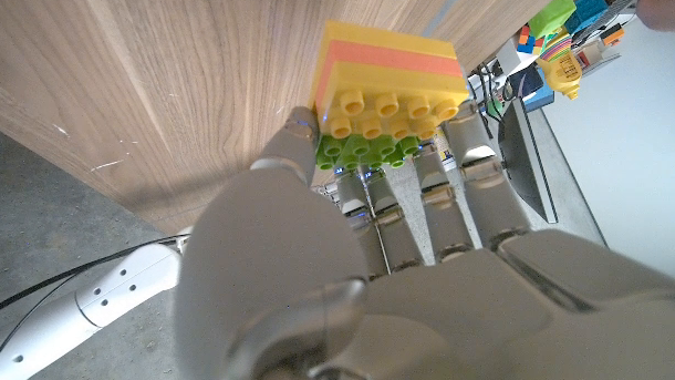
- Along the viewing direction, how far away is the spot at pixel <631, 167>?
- ~155.0 cm.
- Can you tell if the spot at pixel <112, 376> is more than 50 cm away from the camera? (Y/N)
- Y.
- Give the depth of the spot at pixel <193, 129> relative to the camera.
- ~33.7 cm.
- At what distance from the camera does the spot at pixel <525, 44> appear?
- ~60.4 cm.
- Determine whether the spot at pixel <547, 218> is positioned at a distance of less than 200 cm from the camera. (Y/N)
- Y.
